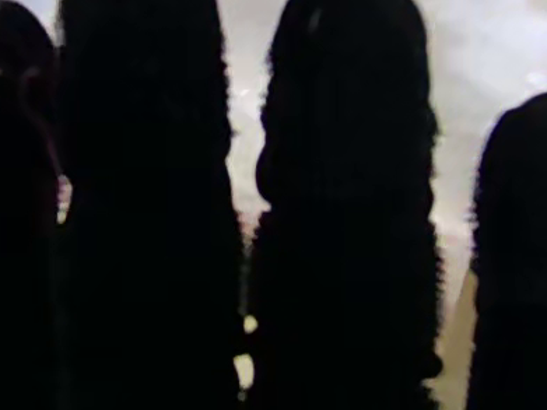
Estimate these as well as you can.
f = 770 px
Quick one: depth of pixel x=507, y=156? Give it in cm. Pixel x=507, y=156 sits about 11.9 centimetres away.
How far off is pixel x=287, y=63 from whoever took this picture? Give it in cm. Roughly 9.7 centimetres.
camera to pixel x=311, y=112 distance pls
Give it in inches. 3.7 inches.
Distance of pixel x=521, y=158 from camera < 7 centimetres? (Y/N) N
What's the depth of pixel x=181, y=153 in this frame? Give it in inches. Estimated at 3.4 inches.
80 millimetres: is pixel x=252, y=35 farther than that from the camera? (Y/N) Y
